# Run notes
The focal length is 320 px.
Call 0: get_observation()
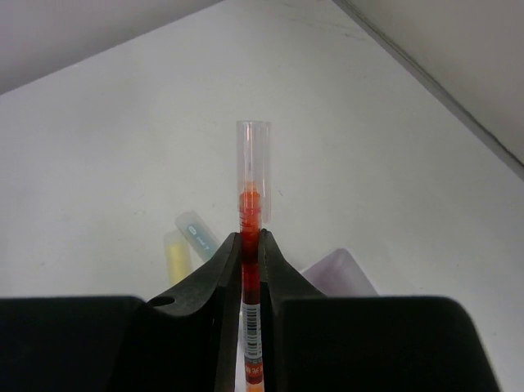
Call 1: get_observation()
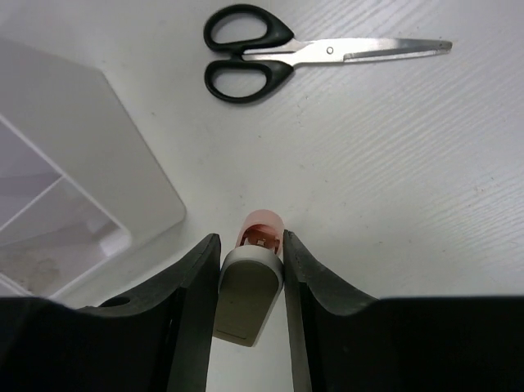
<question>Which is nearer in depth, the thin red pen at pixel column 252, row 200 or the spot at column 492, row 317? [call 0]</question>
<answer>the thin red pen at pixel column 252, row 200</answer>
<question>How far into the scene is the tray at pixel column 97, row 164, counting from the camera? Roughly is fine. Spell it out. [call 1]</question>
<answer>nineteen centimetres</answer>
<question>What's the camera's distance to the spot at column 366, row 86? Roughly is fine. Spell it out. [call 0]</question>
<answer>forty-eight centimetres</answer>
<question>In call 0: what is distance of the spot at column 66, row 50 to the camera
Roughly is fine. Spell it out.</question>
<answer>fifty-seven centimetres</answer>
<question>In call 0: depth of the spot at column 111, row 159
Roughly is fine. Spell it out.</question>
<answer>forty-six centimetres</answer>
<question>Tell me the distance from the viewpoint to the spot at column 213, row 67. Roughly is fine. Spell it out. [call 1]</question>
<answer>twenty-two centimetres</answer>
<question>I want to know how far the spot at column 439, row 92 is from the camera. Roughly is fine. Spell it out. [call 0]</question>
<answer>forty-eight centimetres</answer>
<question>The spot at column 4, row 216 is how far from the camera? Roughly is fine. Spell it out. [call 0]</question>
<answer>forty-four centimetres</answer>
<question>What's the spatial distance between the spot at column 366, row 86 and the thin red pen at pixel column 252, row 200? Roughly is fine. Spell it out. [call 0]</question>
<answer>forty-one centimetres</answer>
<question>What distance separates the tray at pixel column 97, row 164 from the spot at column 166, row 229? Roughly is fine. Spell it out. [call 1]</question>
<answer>seven centimetres</answer>
